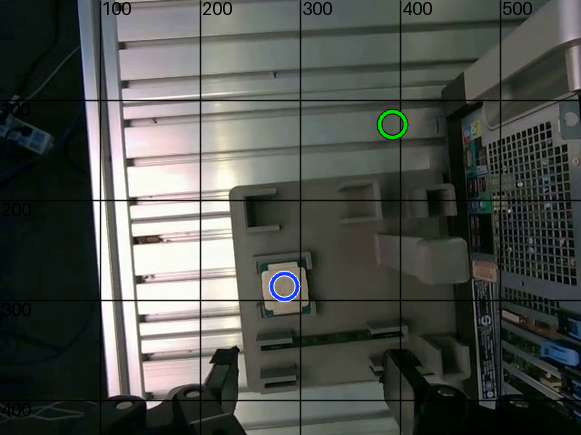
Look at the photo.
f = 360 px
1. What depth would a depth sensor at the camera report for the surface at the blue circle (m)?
Somewhere near 0.344 m.
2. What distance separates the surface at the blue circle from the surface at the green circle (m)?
roughly 0.198 m
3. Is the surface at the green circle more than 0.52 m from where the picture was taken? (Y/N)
N
